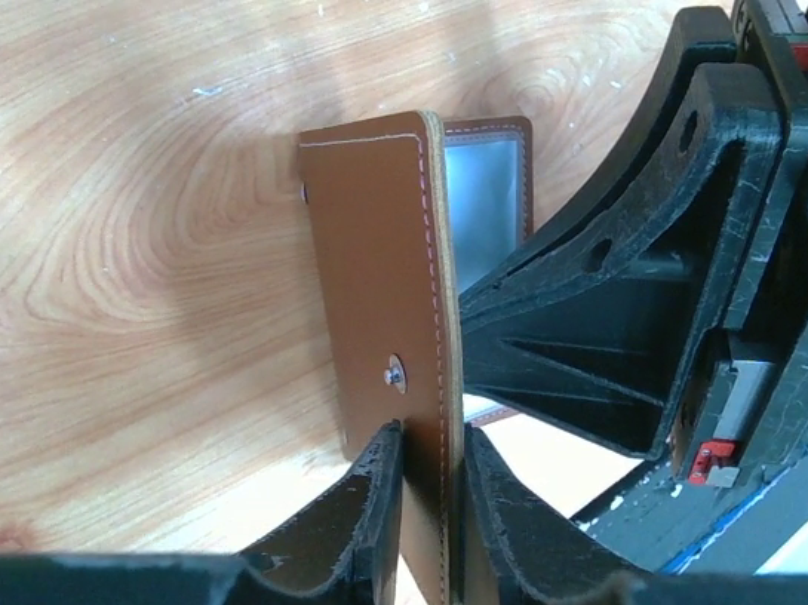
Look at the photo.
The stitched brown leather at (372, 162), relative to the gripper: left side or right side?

Going by the photo, left.

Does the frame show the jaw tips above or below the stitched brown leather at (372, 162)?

The jaw tips appear below the stitched brown leather at (372, 162) in the frame.

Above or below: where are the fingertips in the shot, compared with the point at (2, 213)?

The fingertips appear below the point at (2, 213) in the shot.

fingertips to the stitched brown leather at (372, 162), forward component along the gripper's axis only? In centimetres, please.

2.6 cm.

